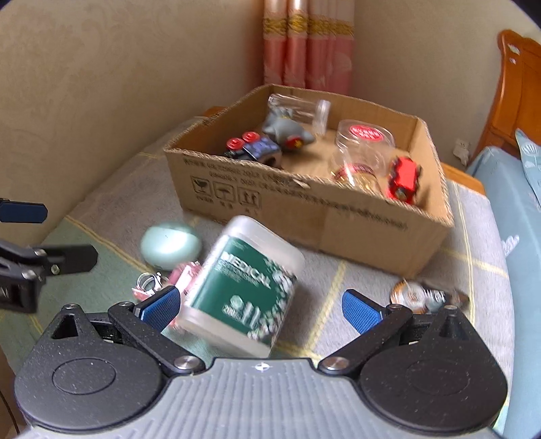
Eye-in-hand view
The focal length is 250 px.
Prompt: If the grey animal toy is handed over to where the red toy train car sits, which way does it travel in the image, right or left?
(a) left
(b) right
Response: b

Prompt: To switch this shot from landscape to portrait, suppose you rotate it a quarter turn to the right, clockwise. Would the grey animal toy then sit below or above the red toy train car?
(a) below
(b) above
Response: b

